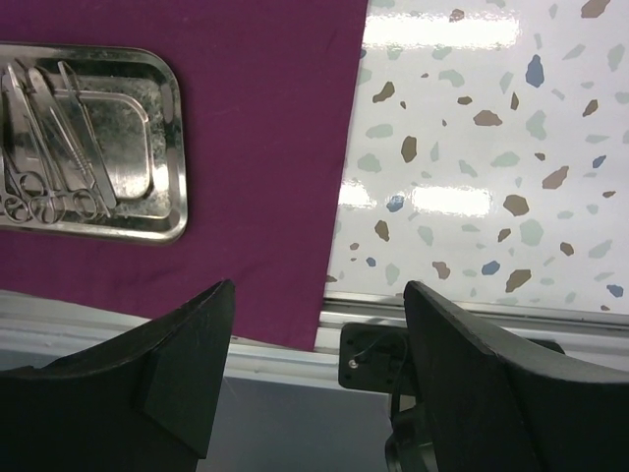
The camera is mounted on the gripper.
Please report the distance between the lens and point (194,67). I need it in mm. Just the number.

306

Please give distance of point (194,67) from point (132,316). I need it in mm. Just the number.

255

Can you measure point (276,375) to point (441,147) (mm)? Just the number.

273

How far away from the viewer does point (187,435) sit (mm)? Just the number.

96

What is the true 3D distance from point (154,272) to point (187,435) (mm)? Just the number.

310

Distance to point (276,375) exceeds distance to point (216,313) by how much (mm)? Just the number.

278

